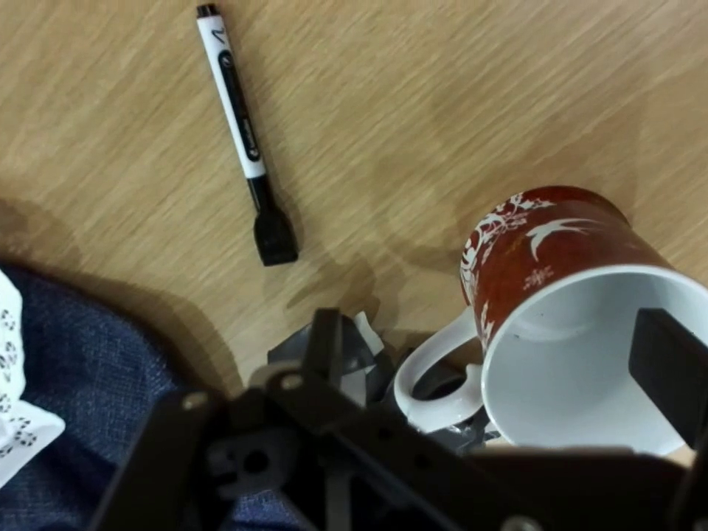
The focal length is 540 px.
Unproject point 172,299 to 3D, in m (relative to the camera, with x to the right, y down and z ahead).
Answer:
(-0.098, 0.019, 0.300)

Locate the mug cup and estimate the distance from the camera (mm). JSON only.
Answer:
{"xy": [563, 310], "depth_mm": 276}

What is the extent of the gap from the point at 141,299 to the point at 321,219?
0.11 meters

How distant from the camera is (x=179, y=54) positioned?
248mm

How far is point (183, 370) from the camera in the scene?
318 mm

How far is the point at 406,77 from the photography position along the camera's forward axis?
24.4cm

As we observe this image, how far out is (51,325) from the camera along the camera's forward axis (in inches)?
12.07

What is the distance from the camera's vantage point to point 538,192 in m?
0.26

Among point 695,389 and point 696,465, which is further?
point 695,389

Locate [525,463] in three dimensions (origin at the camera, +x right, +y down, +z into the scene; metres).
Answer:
(0.030, 0.034, 0.092)

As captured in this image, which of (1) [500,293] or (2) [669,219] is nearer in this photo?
(1) [500,293]

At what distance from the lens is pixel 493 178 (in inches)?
10.23

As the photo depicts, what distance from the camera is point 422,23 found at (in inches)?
9.23

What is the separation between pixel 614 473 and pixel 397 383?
0.499 feet

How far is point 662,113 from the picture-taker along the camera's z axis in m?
0.24

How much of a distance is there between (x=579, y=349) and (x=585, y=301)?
0.03 m

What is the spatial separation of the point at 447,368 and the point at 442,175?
0.10 m

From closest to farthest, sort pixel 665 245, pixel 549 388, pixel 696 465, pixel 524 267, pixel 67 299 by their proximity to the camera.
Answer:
pixel 696 465 → pixel 524 267 → pixel 549 388 → pixel 665 245 → pixel 67 299
